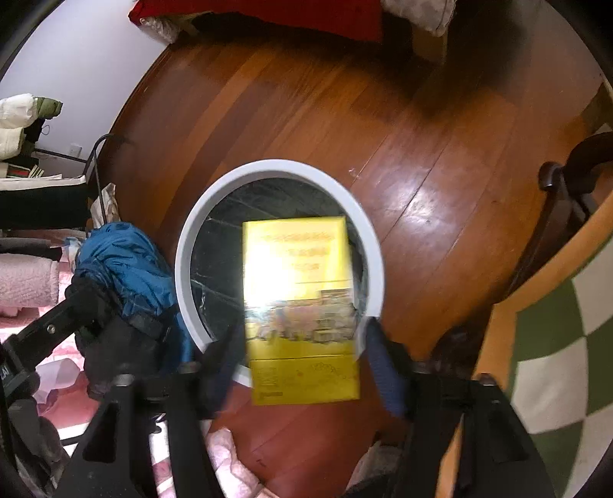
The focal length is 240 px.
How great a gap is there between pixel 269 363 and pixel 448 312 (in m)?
0.420

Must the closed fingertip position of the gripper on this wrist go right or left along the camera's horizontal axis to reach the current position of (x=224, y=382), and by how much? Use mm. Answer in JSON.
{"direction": "left", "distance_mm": 31}

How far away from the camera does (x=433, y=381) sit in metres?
0.067

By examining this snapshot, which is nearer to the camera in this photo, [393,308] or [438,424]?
[438,424]

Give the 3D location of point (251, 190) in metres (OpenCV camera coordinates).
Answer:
(-0.064, -0.084, 0.270)

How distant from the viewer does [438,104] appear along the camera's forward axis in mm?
402

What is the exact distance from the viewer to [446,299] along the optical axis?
1.324 feet

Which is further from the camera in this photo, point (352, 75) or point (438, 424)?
point (352, 75)

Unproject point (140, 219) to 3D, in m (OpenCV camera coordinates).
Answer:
(-0.649, -0.164, 0.766)

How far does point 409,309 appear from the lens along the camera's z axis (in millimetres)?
431

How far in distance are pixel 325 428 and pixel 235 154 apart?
0.763 meters

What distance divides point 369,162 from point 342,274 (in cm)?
42.6

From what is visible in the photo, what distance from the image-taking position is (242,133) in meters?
0.594

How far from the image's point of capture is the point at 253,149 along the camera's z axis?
0.576 metres

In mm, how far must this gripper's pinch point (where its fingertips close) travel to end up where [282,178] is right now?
168

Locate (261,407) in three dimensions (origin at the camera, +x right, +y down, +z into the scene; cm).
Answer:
(-11.7, 39.4, 54.4)

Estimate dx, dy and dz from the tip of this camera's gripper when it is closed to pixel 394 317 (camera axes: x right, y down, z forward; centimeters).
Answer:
(17.7, 7.7, 31.2)

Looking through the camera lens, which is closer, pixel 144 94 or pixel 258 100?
pixel 258 100

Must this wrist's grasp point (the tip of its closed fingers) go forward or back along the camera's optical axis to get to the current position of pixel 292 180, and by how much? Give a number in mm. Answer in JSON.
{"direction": "forward", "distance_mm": 106}

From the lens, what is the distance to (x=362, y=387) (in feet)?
1.494

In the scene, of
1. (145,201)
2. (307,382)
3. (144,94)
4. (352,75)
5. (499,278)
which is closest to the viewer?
(307,382)

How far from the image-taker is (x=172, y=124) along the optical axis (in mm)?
738

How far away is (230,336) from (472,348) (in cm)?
46.2

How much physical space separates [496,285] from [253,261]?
0.481 metres

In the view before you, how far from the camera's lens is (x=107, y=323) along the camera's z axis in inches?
15.53

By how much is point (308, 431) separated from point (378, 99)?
2.768 ft

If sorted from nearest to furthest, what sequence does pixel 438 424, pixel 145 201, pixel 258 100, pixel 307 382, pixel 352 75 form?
1. pixel 438 424
2. pixel 307 382
3. pixel 352 75
4. pixel 258 100
5. pixel 145 201
